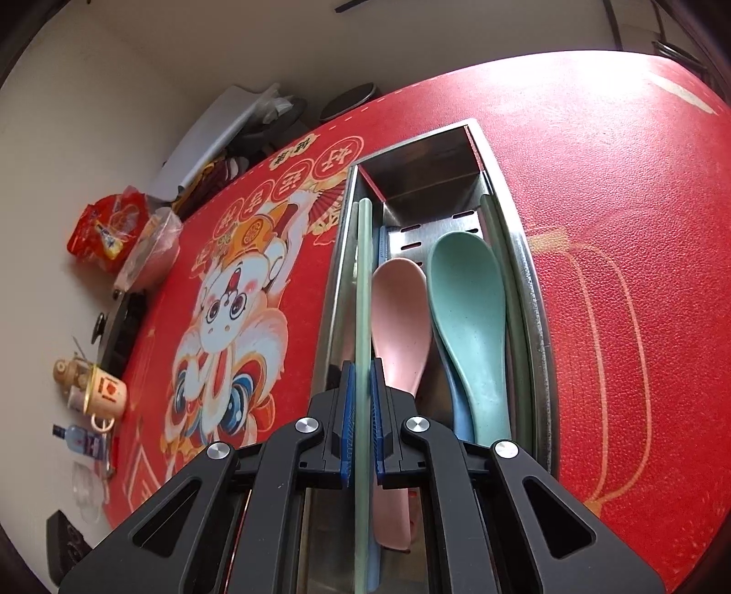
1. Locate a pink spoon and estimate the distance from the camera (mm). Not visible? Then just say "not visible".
400,329, 138 millimeters
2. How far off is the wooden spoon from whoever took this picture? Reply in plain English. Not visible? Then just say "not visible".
not visible
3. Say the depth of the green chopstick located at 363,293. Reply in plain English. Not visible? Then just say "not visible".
Looking through the camera, the green chopstick located at 363,293 is about 124 millimeters away.
